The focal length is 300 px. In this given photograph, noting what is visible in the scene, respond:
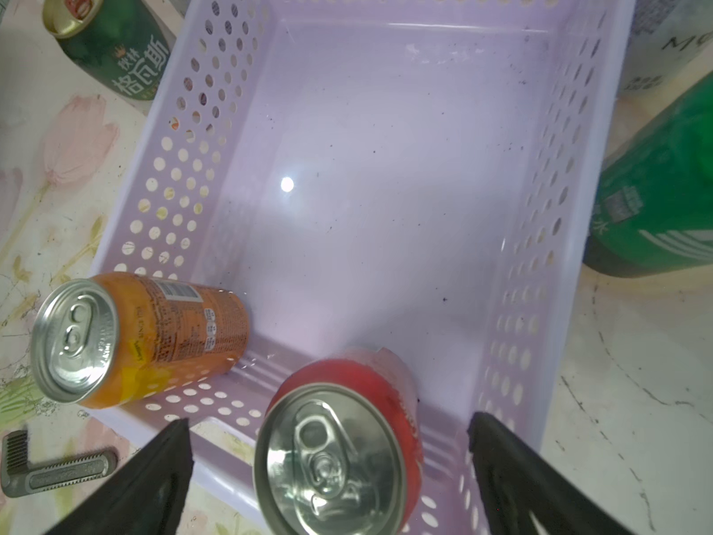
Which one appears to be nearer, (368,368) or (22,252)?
(368,368)

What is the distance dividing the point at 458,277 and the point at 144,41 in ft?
0.88

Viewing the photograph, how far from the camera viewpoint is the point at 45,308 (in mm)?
135

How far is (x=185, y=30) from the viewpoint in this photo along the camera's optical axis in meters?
0.20

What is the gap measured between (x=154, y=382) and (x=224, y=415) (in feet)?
0.19

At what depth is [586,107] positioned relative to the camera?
0.484 feet

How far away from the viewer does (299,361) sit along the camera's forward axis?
22.7 cm

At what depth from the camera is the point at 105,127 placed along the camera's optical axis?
1.004 ft

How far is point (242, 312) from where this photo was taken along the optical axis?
0.738ft

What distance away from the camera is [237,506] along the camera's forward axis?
139mm

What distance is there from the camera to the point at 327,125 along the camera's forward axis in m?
0.25

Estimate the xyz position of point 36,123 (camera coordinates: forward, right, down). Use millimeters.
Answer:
(329, -396, -166)

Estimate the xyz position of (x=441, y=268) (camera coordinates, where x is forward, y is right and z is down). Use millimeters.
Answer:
(220, 59, 1)

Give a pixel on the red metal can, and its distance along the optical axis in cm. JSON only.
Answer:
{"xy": [339, 454], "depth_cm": 10.4}

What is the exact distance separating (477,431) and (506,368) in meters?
0.07

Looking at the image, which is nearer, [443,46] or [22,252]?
[443,46]

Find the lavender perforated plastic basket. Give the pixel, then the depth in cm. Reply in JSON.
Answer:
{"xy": [366, 162], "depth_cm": 24.3}

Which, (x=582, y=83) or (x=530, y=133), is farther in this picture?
(x=530, y=133)

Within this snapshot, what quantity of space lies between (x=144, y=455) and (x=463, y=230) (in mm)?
210
